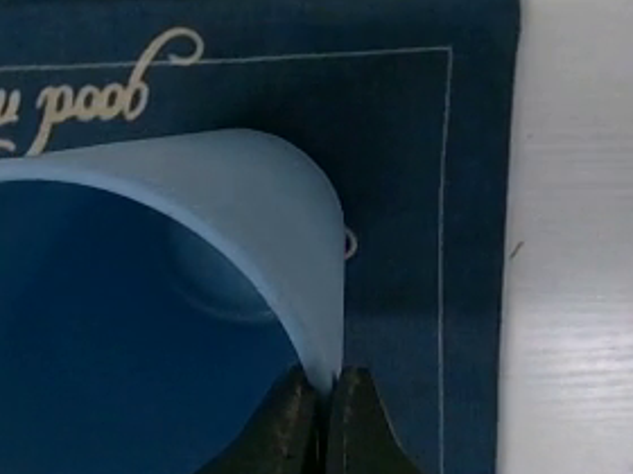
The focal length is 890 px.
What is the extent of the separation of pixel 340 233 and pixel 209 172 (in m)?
0.08

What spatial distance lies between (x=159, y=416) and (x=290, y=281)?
9.2cm

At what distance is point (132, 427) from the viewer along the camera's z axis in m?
0.21

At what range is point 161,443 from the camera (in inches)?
8.35

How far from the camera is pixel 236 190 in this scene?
6.81 inches

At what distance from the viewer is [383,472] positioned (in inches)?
3.71

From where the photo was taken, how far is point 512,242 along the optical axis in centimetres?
26.5

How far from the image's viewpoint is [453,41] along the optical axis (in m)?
0.24

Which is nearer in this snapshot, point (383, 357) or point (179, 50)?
point (179, 50)

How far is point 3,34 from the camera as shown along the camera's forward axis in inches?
10.10

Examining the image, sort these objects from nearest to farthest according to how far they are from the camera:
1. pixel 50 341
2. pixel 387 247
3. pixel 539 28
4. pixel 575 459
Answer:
pixel 50 341 < pixel 539 28 < pixel 387 247 < pixel 575 459

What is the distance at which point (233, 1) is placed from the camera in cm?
24.8

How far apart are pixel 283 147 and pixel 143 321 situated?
2.41 inches

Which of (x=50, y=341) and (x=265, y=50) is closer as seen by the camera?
(x=50, y=341)

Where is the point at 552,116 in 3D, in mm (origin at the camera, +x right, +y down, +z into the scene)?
(67, -34, 251)

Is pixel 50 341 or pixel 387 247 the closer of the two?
pixel 50 341

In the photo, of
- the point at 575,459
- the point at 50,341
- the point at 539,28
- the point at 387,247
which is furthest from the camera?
the point at 575,459

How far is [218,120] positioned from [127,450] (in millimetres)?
100

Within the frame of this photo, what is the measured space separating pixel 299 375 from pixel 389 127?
0.13 metres

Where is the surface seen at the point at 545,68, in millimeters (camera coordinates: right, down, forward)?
(64, -47, 247)

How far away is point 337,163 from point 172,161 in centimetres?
8.9

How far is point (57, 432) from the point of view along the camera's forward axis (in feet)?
0.64

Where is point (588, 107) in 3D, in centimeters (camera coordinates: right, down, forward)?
(7.7, -3.7, 24.9)
